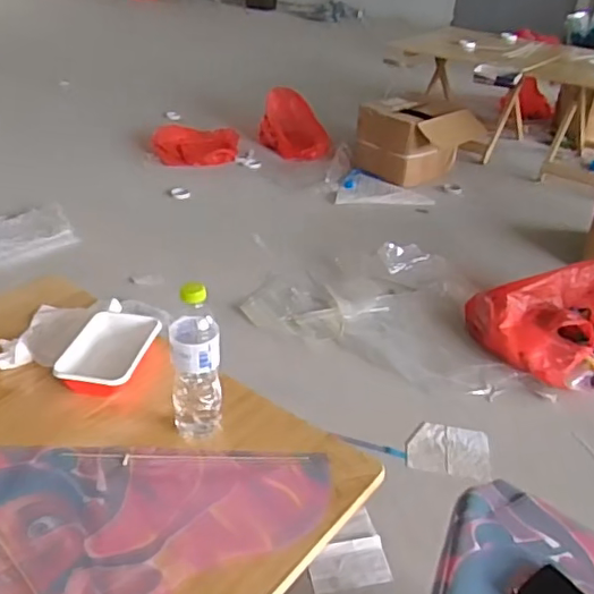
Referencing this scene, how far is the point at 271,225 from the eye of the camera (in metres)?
2.861

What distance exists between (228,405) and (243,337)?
3.723 ft

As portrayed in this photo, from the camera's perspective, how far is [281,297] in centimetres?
218.1

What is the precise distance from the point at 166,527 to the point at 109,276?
1631 millimetres

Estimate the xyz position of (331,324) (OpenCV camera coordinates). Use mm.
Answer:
(113, 91, 2063)

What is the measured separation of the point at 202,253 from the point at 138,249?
0.861ft

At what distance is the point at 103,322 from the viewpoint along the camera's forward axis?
1064mm

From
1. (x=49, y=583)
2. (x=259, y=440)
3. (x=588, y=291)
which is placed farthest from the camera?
(x=588, y=291)

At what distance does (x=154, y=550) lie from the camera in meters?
0.748

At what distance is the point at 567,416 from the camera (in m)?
1.729

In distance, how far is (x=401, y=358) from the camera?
195.9cm

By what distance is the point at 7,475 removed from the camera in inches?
32.59

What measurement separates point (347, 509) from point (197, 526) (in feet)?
0.629

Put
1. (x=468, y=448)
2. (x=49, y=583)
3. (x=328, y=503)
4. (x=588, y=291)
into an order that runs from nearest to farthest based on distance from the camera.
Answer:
(x=49, y=583) → (x=328, y=503) → (x=468, y=448) → (x=588, y=291)

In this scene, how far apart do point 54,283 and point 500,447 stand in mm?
1217

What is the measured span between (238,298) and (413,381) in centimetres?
68.0

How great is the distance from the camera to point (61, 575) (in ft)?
2.338

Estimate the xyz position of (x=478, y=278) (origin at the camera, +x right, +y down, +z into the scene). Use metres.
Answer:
(0.626, -0.064, 2.175)

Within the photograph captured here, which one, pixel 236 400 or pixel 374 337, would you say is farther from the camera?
pixel 374 337

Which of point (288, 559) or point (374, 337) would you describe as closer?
point (288, 559)

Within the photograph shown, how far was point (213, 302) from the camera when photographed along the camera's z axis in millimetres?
2257

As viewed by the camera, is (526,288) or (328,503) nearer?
(328,503)

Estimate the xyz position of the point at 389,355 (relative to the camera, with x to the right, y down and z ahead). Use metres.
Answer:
(0.289, 0.183, 1.981)
